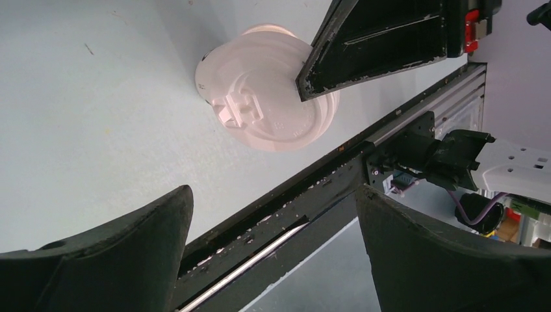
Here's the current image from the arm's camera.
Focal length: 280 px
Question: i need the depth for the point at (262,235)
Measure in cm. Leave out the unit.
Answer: 41.1

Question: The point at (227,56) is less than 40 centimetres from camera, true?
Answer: yes

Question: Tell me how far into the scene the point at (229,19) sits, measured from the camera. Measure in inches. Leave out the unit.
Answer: 11.9

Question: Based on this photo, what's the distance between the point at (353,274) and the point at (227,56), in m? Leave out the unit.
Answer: 0.531

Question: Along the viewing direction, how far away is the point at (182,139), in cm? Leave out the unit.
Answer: 31.2

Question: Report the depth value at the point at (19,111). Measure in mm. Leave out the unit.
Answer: 232

